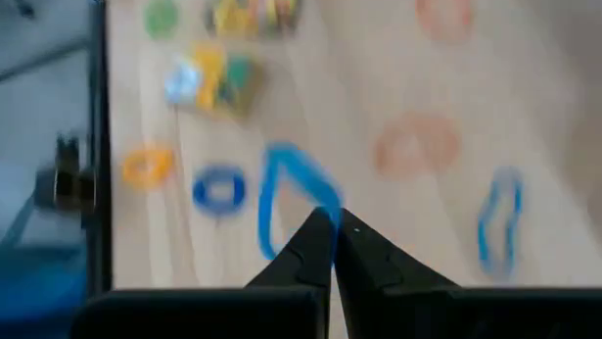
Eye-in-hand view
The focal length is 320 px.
In this image, the depth of the spot at column 225, row 115 is roughly 35.1 centimeters.
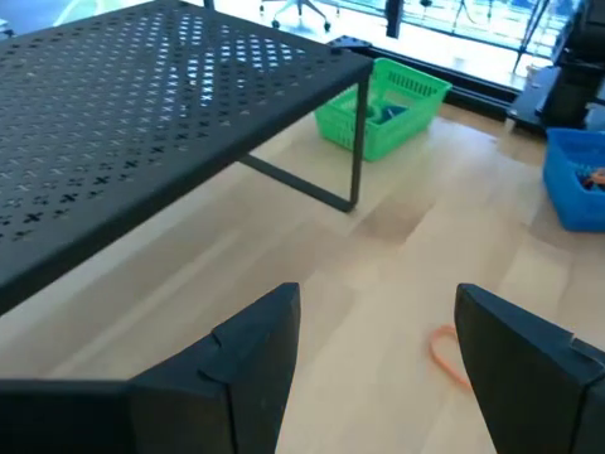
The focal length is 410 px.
In this image, the depth of the spot at column 235, row 32 is roughly 34.3 centimeters.
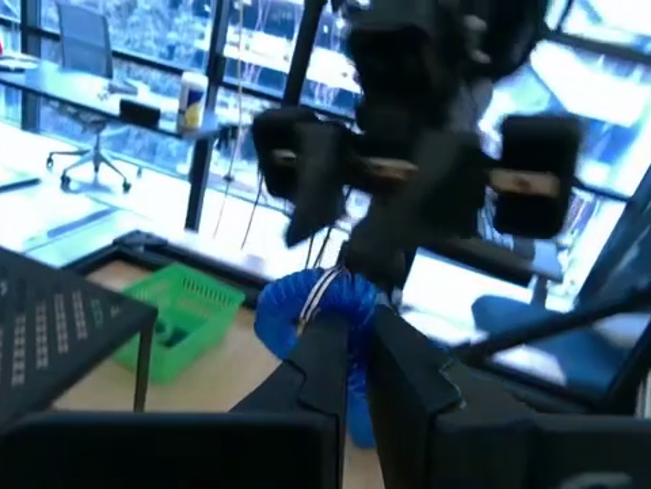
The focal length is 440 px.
In this image, the depth of the spot at column 269, row 300 is roughly 10.9 centimeters.
